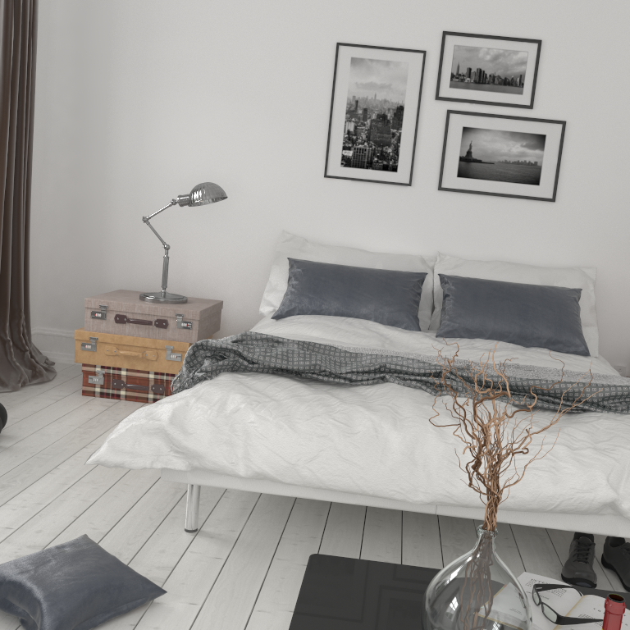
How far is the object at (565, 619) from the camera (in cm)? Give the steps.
Endpoints: (533, 585), (602, 621)
True span ≈ 16.9 cm
Apparent span = √((602 − 533)² + (621 − 585)²) = 78 px
Focal length ≈ 730 px
Distance from the camera = focal length × true span ÷ apparent span = 730 × 16.9 ÷ 78 = 158.2 cm
